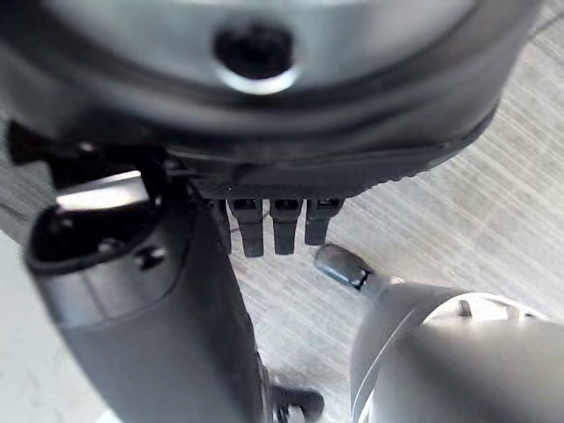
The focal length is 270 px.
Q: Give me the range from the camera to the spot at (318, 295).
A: Around 0.607m.
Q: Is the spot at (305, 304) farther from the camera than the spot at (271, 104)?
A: Yes.
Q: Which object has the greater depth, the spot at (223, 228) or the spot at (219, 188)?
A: The spot at (223, 228).
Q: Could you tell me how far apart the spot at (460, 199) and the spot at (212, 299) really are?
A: Around 0.686m.
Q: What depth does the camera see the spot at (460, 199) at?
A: Around 0.598m.
